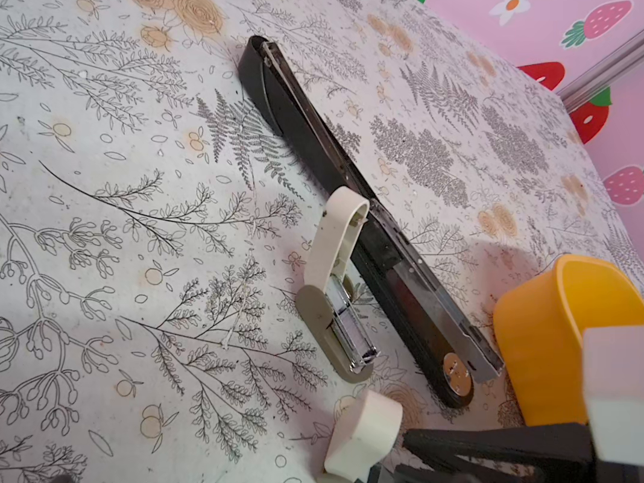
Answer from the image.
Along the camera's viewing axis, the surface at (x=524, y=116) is 0.684 m out.
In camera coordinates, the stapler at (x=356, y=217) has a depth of 0.218 m.
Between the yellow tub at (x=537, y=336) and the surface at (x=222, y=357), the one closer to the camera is the surface at (x=222, y=357).
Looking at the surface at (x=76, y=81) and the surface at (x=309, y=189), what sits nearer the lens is the surface at (x=76, y=81).
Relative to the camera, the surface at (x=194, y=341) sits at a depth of 0.201 m.
